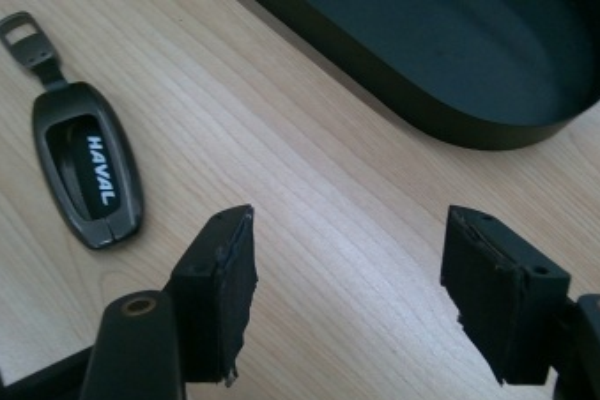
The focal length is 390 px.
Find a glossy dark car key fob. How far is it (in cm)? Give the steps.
Pixel: (89, 167)
Endpoints: (36, 138), (114, 112)
Size in the image = sqrt((114 - 36)**2 + (138 - 112)**2) = 82 px
Real size ~ 3.8 cm
Depth = focal length * real size / size in the image = 390 * 3.8 / 82 = 18.1 cm
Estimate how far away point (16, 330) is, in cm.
17.4
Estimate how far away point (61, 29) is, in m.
0.221
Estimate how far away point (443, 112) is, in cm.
19.6
